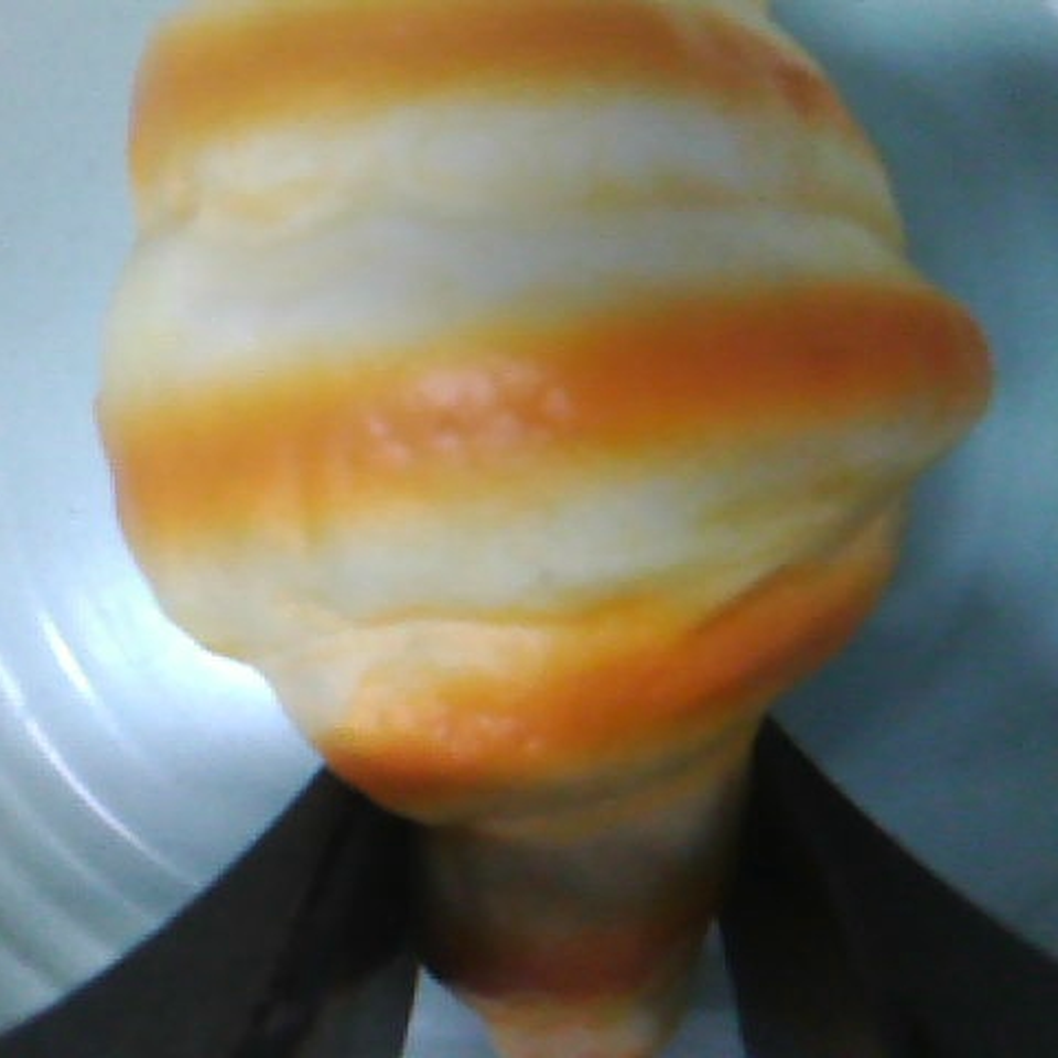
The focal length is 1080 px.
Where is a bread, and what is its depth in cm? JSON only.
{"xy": [538, 375], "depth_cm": 7.4}
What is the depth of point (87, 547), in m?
0.123
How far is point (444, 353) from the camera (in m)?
0.075
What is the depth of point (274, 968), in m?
0.071
